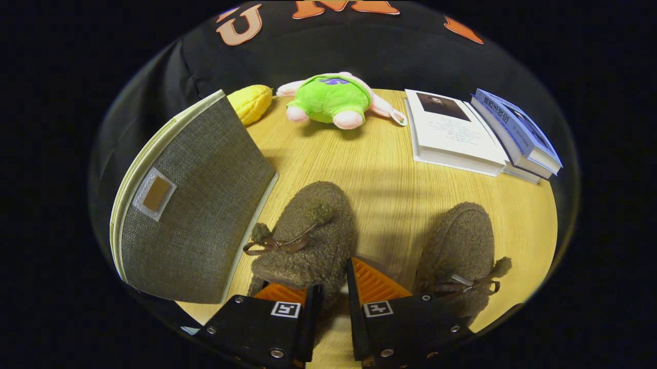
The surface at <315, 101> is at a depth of 23.0 centimetres.
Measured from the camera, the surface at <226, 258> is 16.5 centimetres away.
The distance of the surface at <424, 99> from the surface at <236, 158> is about 40.1 centimetres.
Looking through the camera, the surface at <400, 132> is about 27.5 centimetres away.
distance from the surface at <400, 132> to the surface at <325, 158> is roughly 15.0 centimetres
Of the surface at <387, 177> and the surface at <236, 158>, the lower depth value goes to the surface at <236, 158>.
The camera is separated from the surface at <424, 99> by 29.2 centimetres.
